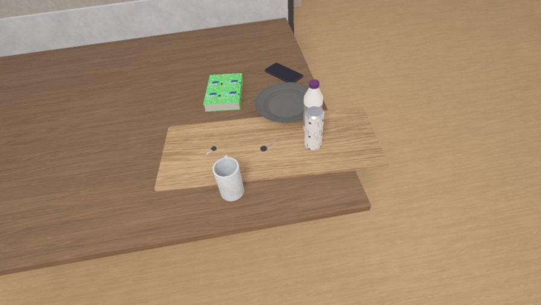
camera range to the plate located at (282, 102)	106.6 cm
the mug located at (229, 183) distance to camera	74.6 cm
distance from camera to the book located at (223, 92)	108.8 cm
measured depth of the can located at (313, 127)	83.3 cm
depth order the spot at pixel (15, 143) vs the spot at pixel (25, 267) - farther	The spot at pixel (15, 143)
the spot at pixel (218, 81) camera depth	113.7 cm
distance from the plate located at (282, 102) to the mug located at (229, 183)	43.5 cm
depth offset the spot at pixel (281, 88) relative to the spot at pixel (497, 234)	-43.1 cm
